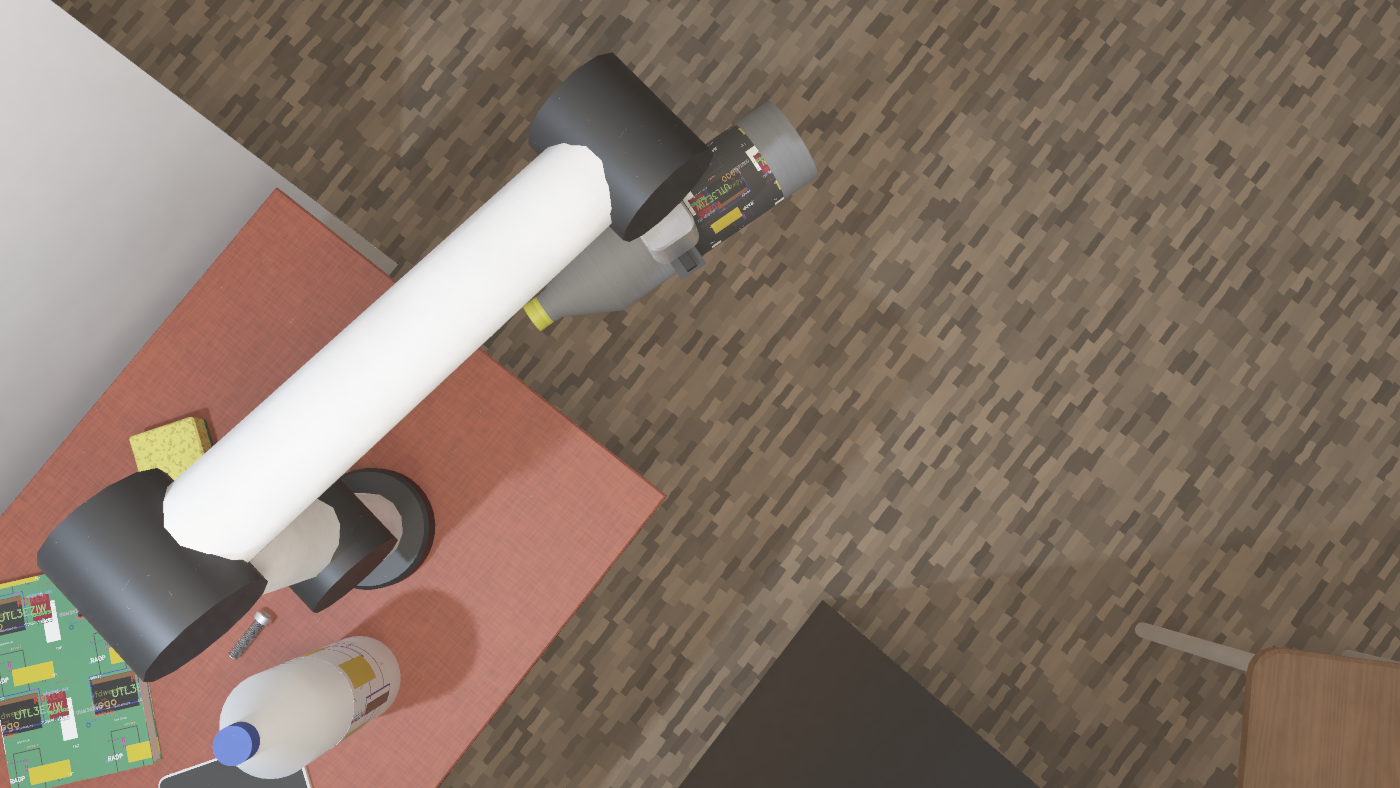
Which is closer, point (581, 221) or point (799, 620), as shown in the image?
point (581, 221)

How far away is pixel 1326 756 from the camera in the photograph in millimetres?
1580

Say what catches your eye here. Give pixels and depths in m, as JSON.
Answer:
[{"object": "bolt", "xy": [251, 633], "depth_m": 1.147}]

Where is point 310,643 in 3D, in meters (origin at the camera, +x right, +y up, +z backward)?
(-0.407, -0.260, -1.159)

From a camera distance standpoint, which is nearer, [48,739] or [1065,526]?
[48,739]

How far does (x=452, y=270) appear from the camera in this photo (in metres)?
0.764

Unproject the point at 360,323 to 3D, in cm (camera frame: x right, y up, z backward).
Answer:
(-23.2, 4.8, -75.8)

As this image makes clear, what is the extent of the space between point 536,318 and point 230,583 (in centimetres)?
44.5

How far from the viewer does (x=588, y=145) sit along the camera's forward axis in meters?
0.794

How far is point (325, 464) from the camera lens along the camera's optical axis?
740 mm

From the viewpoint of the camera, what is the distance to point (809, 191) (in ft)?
6.977

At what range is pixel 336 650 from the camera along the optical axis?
105.8cm

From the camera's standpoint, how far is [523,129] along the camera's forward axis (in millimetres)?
2139

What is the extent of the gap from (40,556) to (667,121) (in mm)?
503

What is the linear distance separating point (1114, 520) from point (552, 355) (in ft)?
3.595

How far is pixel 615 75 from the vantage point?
80.2 cm

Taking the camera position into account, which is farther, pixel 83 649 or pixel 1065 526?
pixel 1065 526

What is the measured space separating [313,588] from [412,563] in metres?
0.192
